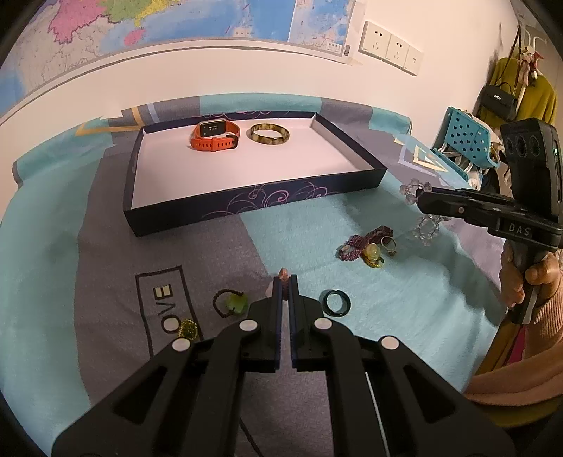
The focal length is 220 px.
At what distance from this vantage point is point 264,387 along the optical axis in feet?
0.351

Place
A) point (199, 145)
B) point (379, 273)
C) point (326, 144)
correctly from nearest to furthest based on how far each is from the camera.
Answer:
1. point (379, 273)
2. point (199, 145)
3. point (326, 144)

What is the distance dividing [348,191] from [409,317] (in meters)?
0.161

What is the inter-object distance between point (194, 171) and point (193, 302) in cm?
15.5

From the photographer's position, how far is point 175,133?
0.272 meters

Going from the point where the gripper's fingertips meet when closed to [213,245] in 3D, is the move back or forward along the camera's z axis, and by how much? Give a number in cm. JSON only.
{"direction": "forward", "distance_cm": 4.3}

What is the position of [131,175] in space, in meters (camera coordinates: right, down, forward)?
(-0.152, -0.051, 0.173)

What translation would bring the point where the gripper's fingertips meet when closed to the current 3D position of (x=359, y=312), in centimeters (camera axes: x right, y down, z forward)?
(6.0, 3.2, 2.2)

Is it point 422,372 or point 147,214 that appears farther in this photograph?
point 147,214

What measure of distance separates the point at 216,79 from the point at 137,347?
15.84 inches

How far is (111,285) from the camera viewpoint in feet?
0.415

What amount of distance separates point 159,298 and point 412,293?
0.702 feet

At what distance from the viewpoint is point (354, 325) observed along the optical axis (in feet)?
0.474

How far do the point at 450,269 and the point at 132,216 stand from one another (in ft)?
1.083

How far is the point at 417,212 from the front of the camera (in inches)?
10.10

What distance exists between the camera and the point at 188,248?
0.166 m

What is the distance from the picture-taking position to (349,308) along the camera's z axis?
152mm

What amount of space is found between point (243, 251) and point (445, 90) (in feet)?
3.073

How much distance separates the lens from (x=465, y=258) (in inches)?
8.32

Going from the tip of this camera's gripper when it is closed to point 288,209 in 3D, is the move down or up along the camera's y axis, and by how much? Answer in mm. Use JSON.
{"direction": "up", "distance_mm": 52}

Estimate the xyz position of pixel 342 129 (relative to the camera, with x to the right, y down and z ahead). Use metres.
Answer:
(0.121, -0.197, 0.396)

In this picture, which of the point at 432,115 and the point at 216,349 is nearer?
the point at 216,349

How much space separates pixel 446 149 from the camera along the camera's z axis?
2.350 ft

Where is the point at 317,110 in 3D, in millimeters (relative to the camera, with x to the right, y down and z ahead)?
(77, -256, 422)

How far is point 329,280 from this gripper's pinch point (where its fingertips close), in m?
0.055

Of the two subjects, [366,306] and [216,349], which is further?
[366,306]

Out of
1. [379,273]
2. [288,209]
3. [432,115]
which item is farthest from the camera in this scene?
[432,115]
